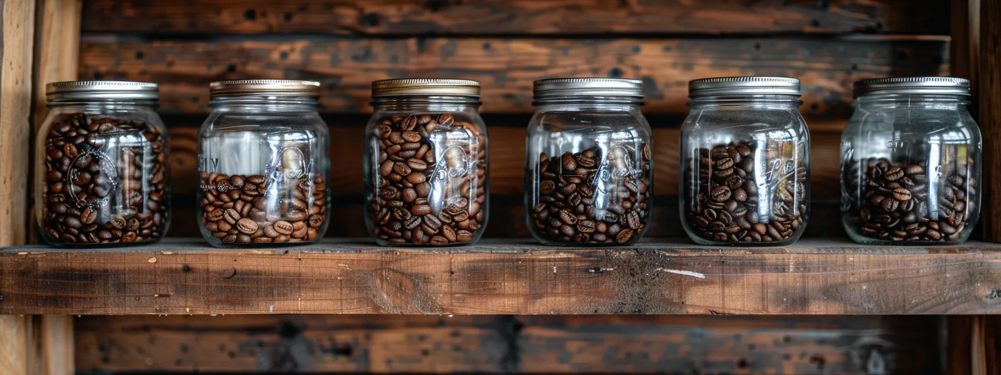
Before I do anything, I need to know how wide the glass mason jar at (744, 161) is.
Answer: The physical width of the glass mason jar at (744, 161) comes out to 8.7 centimetres.
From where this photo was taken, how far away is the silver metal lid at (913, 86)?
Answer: The silver metal lid at (913, 86) has a depth from the camera of 69.4 centimetres.
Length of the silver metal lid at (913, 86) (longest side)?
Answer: At full length, the silver metal lid at (913, 86) measures close to 8.0 centimetres.
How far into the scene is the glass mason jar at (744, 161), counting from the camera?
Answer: The glass mason jar at (744, 161) sits 67.0 centimetres from the camera.
